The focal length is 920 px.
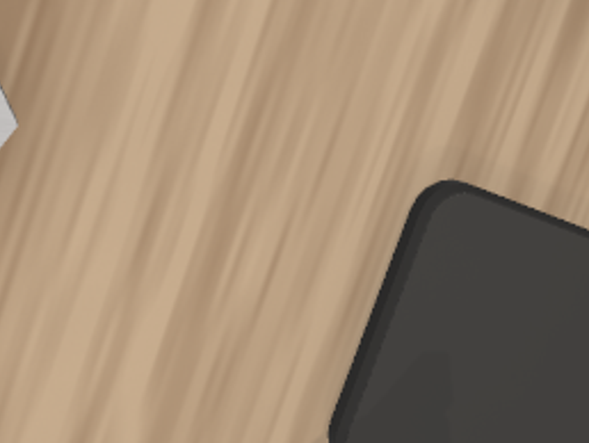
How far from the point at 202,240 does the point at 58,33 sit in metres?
0.047

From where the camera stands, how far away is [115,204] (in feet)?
0.594

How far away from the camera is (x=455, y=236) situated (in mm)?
194

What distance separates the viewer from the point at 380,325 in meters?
0.195

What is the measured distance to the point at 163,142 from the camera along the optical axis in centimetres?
18.1

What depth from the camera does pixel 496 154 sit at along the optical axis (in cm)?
20.2

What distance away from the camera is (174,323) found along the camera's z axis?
0.620 ft

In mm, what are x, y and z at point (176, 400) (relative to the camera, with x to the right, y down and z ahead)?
(-24, 37, 193)

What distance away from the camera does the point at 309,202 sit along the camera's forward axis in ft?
0.630

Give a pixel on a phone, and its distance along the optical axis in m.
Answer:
(585, 380), 0.212 m

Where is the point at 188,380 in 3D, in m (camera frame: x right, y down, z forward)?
(-0.022, 0.033, 0.192)

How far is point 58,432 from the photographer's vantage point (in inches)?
7.36
